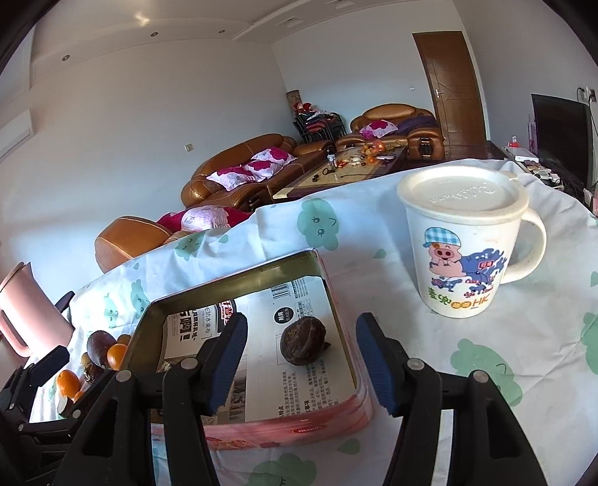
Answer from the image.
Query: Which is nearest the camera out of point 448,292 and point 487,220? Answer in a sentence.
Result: Point 487,220 is closer.
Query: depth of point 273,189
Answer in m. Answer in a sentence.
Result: The camera is 2.33 m from point 273,189.
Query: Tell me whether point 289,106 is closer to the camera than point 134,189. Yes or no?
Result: no
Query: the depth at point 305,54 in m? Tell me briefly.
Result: 3.35 m from the camera.
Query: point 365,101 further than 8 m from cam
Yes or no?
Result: no
